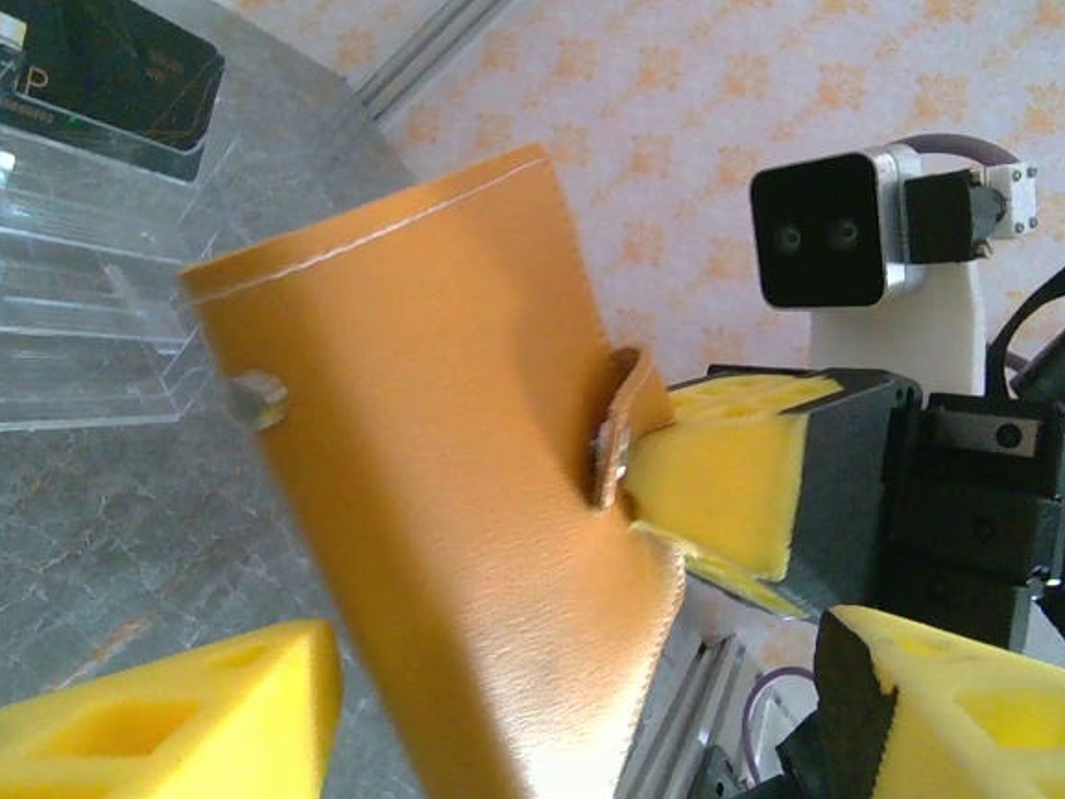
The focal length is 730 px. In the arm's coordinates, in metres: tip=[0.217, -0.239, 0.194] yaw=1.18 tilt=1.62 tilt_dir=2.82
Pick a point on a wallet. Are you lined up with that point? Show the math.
Wallet: at (425, 327)
Spot straight below the gripper: (445, 737)
Gap right in the picture ≈ -0.042 m
Gap up in the picture ≈ 0.021 m
Picture right, in the arm's axes = (cos(yaw), sin(yaw)) = (cos(1.18), sin(1.18)) = (0.381, 0.925)
Picture up, in the arm's axes = (-sin(yaw), cos(yaw)) = (-0.925, 0.381)
Move = gap right · picture right + gap up · picture up = -0.042 · (0.381, 0.925) + 0.021 · (-0.925, 0.381) = (-0.035, -0.031) m
New position = tip + move = (0.217, -0.239) + (-0.035, -0.031) = (0.182, -0.270) m
Distance to move = √((-0.035)² + (-0.031)²) = 0.047 m
Lined up (within 0.02 m)? 0.047 ≥ 0.02, so no
